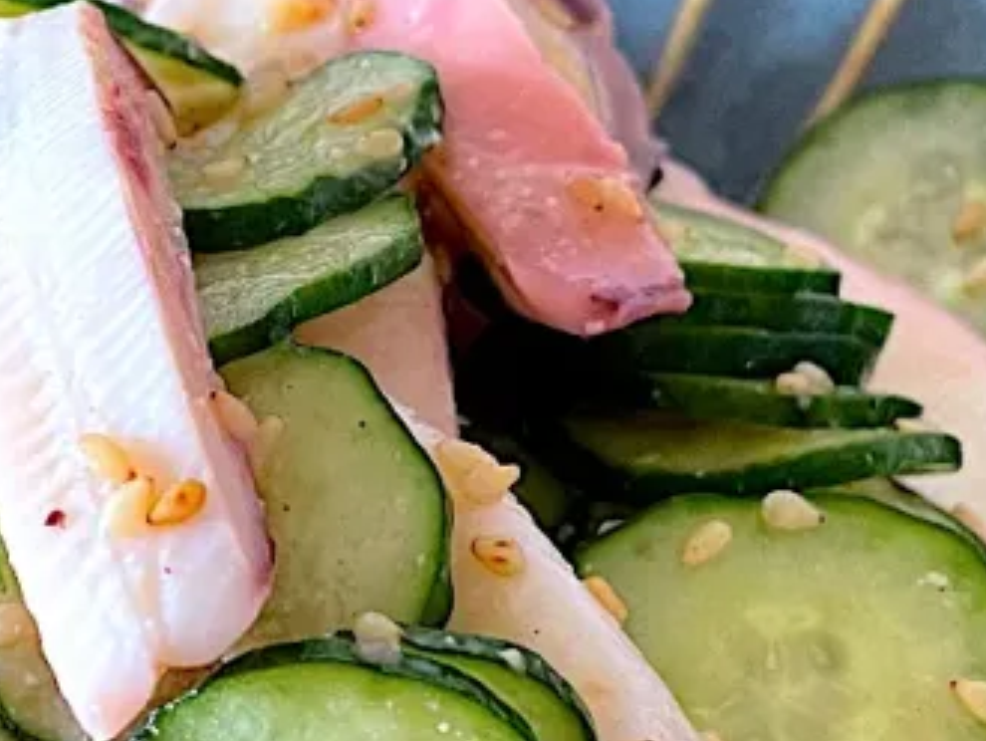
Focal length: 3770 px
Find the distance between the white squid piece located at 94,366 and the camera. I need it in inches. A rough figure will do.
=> 8 in
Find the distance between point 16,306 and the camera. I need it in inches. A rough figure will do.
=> 8 in
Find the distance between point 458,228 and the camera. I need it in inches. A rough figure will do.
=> 9 in
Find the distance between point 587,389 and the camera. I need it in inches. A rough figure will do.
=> 10 in
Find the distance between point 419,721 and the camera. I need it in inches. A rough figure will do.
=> 8 in
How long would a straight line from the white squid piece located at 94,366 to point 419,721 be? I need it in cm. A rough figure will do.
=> 3 cm
